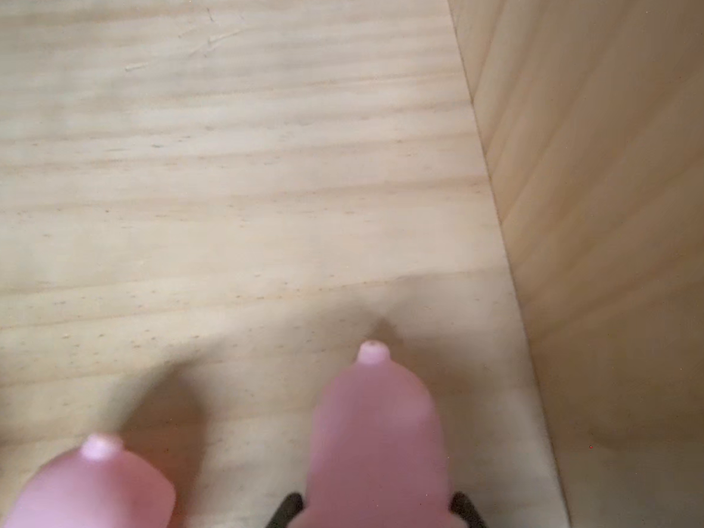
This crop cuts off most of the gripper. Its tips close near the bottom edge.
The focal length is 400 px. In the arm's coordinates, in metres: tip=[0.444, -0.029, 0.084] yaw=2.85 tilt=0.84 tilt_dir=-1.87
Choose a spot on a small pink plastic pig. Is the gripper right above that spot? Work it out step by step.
Small pink plastic pig: at (375, 522)
Going straight down, the gripper lands at: (372, 514)
Gap right in the picture ≈ 0.001 m
Gap up in the picture ≈ 0.000 m
Picture right, in the arm's axes = (cos(yaw), sin(yaw)) = (cos(2.85), sin(2.85)) = (-0.958, 0.287)
Picture up, in the arm's axes = (-sin(yaw), cos(yaw)) = (-0.287, -0.958)
Move = gap right * picture right + gap up * picture up = 0.001 * (-0.958, 0.287) + 0.000 * (-0.287, -0.958) = (-0.001, 0.000) m
Goal = tip + move = (0.444, -0.029) + (-0.001, 0.000) = (0.443, -0.029) m
Distance to move = sqrt((-0.001)^2 + 0.000^2) = 0.001 m
Lined up (within 0.02 m)? 0.001 < 0.02, so yes
